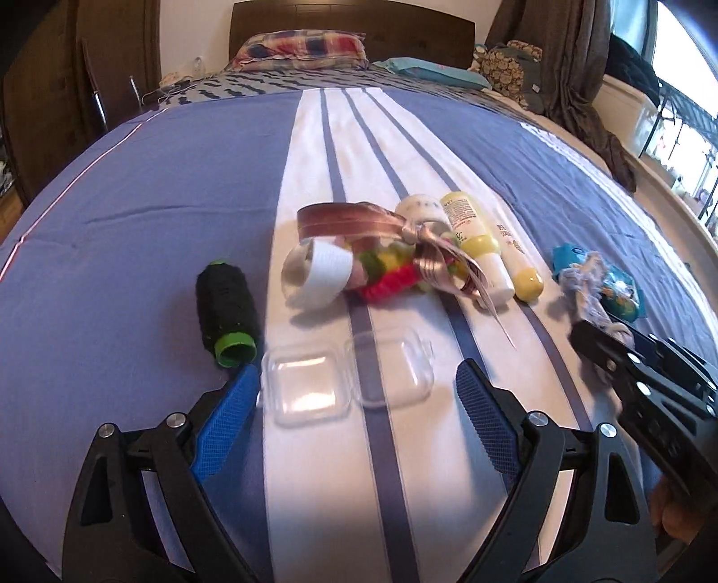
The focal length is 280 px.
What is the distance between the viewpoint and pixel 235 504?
0.074m

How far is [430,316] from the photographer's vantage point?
0.467 feet

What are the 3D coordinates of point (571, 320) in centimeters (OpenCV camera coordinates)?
(14.1, 2.1, 14.2)

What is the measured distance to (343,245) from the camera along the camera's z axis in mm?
136

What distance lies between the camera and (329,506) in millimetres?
79

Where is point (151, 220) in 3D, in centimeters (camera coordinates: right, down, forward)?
(-17.2, -5.7, 17.7)

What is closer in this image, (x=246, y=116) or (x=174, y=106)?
(x=246, y=116)

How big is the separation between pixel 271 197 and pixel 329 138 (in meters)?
0.154

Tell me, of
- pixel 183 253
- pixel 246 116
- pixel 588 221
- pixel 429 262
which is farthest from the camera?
pixel 246 116

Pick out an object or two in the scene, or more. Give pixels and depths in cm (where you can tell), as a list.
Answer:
- striped bed (135,189): 21.1 cm
- clear plastic hinged case (346,381)
- black thread spool (227,310)

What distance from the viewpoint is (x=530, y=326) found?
5.52 inches

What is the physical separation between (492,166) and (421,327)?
27.1 cm

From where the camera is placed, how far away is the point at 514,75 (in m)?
0.989

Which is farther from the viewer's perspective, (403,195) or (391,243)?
(403,195)

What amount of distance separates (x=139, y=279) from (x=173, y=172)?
0.163 metres

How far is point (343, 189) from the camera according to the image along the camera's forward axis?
220 mm

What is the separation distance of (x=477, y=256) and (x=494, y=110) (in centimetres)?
95.9

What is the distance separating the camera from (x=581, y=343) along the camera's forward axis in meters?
0.122
